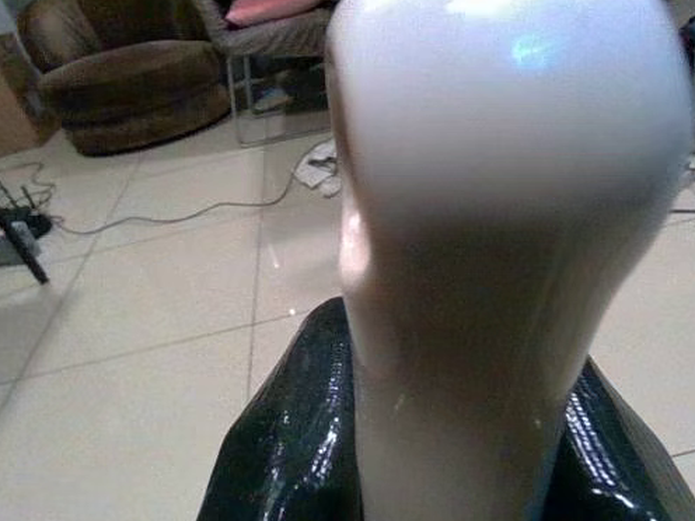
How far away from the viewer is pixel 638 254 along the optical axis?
0.06 m

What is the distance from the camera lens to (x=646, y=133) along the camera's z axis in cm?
5.1

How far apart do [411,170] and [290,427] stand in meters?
0.03

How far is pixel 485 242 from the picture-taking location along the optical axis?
2.07 inches

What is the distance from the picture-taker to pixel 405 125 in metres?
0.05

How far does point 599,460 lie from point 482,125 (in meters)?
0.04

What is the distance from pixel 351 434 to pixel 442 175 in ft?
0.09

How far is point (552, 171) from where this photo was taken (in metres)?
0.05

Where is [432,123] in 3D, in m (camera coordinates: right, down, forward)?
(0.007, -0.012, 0.050)

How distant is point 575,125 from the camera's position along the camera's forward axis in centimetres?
4.9

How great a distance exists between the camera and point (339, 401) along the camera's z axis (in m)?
0.06

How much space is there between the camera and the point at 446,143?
0.05 metres

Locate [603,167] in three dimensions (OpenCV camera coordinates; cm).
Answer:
(2.3, -0.8, 5.0)

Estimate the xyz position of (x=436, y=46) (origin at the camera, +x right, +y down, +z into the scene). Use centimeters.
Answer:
(0.8, -1.9, 5.0)

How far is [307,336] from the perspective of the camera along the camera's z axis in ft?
0.24
